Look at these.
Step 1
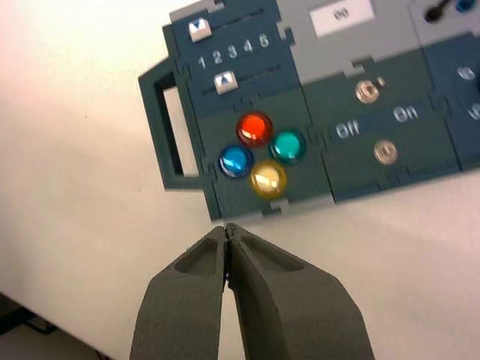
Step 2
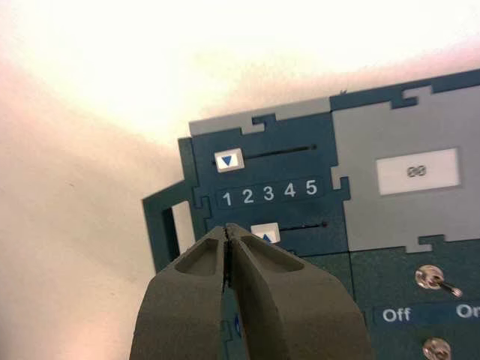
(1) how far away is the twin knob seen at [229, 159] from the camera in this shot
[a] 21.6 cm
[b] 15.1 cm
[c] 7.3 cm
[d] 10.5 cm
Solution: a
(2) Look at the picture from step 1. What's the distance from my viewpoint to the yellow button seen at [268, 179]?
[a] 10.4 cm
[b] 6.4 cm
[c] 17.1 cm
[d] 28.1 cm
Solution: d
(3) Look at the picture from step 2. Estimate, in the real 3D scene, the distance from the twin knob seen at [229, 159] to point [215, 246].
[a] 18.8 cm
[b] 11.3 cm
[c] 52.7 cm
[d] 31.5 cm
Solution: b
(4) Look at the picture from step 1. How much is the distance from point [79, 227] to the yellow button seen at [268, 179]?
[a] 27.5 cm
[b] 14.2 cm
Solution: a
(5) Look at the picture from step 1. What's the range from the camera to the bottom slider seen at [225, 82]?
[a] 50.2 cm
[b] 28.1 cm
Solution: b
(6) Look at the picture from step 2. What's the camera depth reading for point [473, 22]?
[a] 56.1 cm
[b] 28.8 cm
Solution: b
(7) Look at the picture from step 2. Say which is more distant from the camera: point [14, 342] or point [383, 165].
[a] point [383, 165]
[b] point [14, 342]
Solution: b
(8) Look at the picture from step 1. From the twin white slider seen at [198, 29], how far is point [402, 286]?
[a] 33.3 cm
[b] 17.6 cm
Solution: a
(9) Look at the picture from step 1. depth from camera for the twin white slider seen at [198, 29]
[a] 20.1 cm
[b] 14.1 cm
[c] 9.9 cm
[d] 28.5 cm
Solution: d
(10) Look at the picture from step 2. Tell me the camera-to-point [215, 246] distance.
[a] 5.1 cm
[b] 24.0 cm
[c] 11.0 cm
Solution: c
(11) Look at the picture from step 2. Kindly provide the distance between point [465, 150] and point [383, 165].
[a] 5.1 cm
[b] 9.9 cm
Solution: a
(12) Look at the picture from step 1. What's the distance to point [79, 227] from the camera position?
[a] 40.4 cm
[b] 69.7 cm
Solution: a
